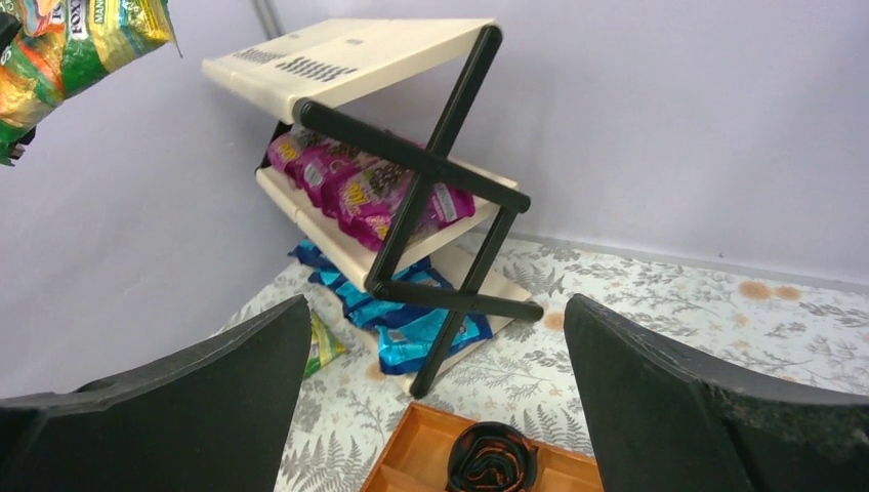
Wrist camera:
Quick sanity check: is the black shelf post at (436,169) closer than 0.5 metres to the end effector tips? Yes.
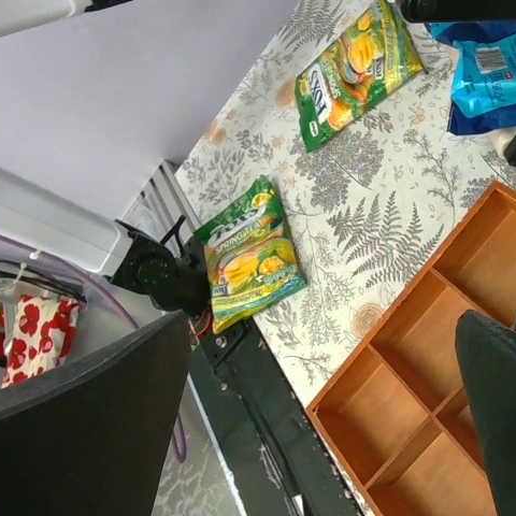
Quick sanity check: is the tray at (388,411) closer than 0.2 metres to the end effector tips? No.
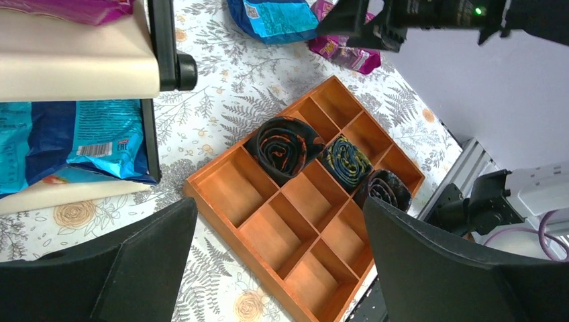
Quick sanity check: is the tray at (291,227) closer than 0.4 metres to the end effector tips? Yes.
